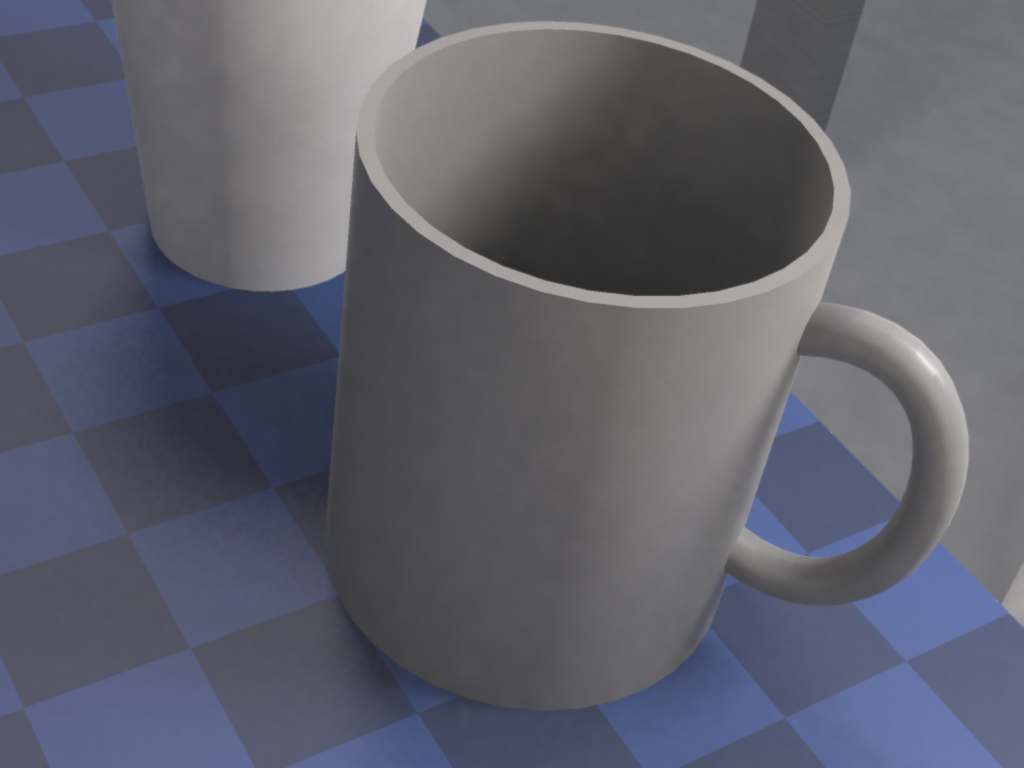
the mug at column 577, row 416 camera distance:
269 millimetres
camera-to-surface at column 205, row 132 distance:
373 millimetres
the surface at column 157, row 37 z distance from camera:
360 millimetres
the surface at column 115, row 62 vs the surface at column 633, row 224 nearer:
The surface at column 633, row 224
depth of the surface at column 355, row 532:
319 millimetres
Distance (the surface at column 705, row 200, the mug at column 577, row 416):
82 millimetres
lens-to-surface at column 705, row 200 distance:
331 millimetres
